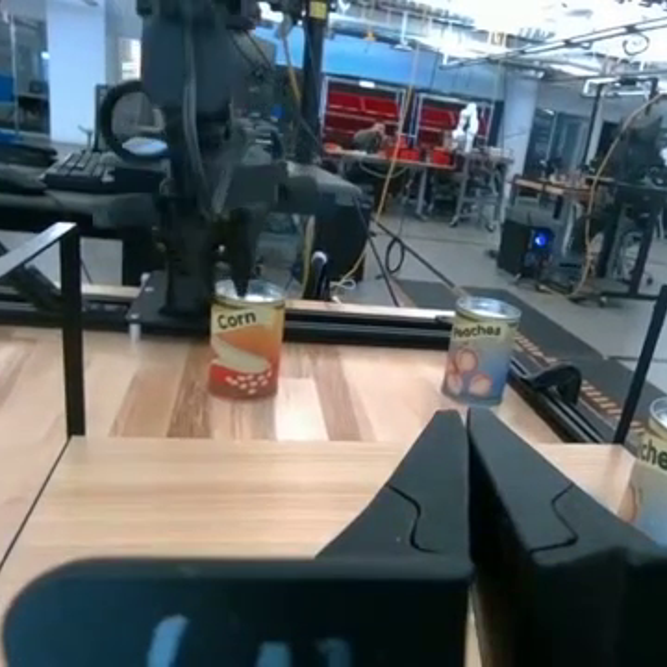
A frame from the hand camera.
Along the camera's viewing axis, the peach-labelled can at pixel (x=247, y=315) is 55.2 centimetres out.
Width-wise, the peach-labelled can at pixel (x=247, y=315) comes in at 6.6 centimetres.
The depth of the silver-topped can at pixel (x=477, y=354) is 63.2 centimetres.
